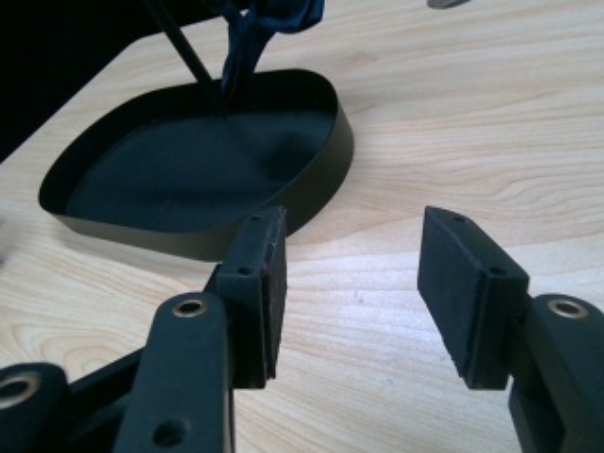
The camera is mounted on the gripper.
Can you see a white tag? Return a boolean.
false
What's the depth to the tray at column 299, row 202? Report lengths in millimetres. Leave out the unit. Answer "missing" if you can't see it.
229
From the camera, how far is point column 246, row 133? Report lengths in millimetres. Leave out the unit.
331
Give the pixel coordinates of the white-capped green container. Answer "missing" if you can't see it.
missing
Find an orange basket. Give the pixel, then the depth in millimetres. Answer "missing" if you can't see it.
missing
